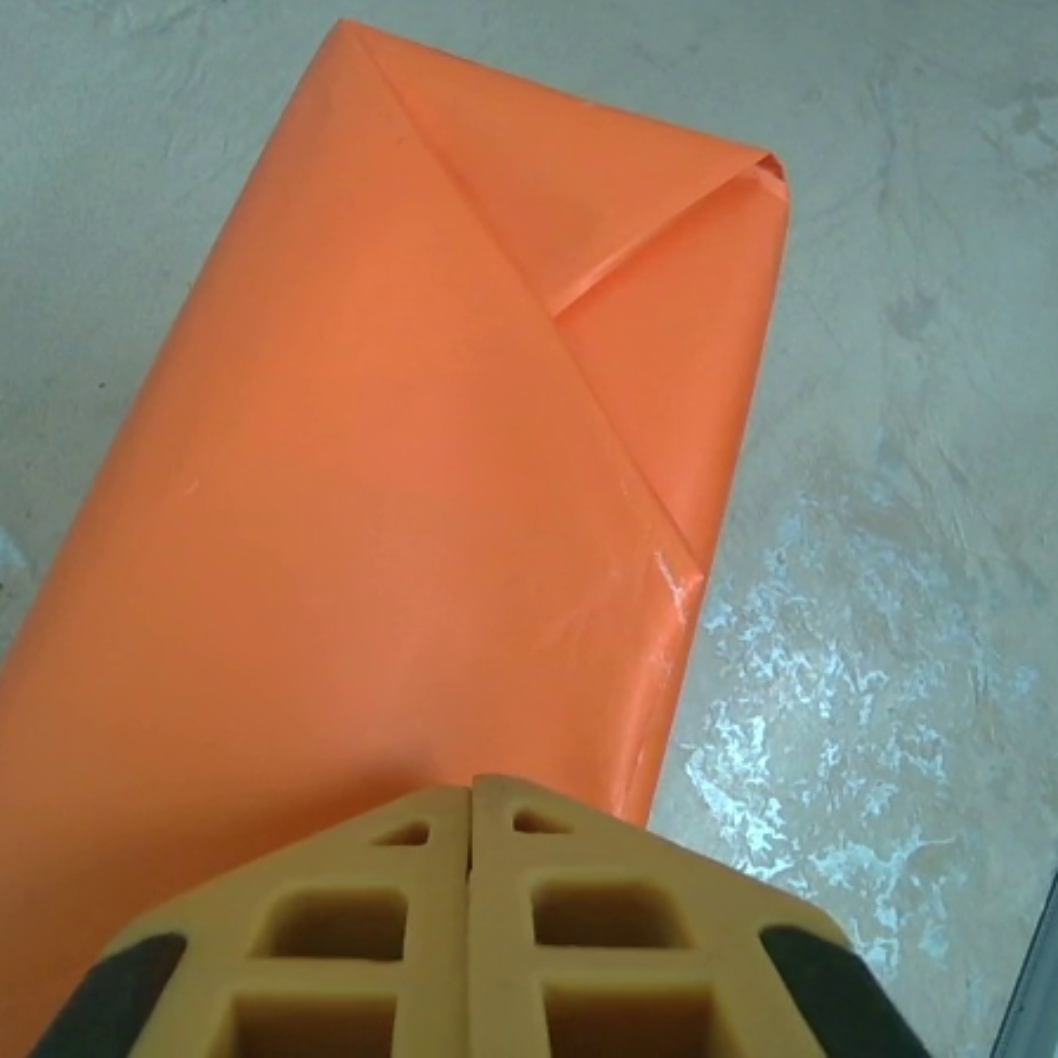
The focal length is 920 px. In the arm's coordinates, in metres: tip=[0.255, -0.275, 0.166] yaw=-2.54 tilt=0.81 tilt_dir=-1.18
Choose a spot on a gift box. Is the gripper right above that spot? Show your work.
Gift box: at (423, 516)
Spot straight below the gripper: (340, 807)
Offset right in the picture ≈ -0.006 m (as if seen from straight overhead; perspective puts the point's pixel right of the landing spot)
Offset up in the picture ≈ 0.031 m
Picture right, in the arm's axes = (cos(yaw), sin(yaw)) = (cos(-2.54), sin(-2.54)) = (-0.824, -0.566)
Picture up, in the arm's axes = (-sin(yaw), cos(yaw)) = (0.566, -0.824)
Move = offset right × picture right + offset up × picture up = -0.006 × (-0.824, -0.566) + 0.031 × (0.566, -0.824) = (0.022, -0.022) m
Goal = tip + move = (0.255, -0.275) + (0.022, -0.022) = (0.277, -0.297) m
Length of the move = √(0.022² + (-0.022)²) = 0.031 m
Lined up (within 0.02 m)? 0.031 ≥ 0.02, so no
